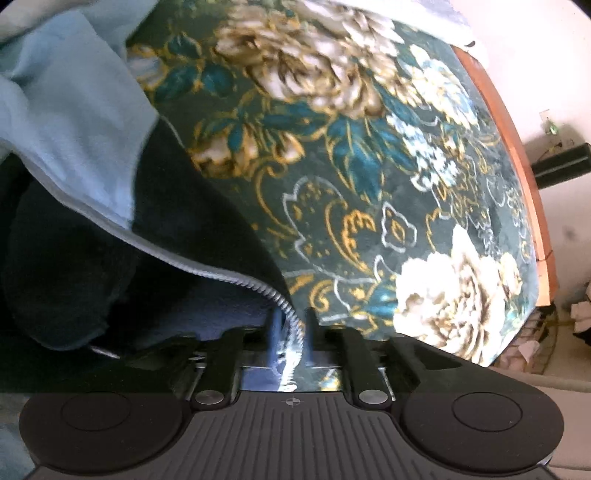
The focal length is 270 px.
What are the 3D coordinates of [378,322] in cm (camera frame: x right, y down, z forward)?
(8.2, 6.7, 24.8)

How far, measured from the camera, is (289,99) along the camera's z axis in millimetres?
253

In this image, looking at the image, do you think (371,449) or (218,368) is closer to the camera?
(371,449)

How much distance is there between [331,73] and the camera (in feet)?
0.928

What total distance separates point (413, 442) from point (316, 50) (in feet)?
1.260

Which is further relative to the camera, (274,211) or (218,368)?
(274,211)

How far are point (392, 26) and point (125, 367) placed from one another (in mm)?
609

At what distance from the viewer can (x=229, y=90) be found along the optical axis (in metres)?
0.230

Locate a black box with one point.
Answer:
(562, 163)

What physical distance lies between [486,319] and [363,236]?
0.255 meters

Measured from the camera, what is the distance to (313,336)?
3.92 inches

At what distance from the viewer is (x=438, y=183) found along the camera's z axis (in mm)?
314

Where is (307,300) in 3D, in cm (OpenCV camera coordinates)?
(1.3, 4.0, 22.5)

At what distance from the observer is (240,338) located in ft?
0.286

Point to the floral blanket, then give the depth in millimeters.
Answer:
(369,185), 269 millimeters

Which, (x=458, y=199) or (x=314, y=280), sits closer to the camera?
(x=314, y=280)

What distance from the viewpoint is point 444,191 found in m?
0.316

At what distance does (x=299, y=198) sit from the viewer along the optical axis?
0.777 ft

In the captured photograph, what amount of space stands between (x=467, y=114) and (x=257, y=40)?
39.6cm
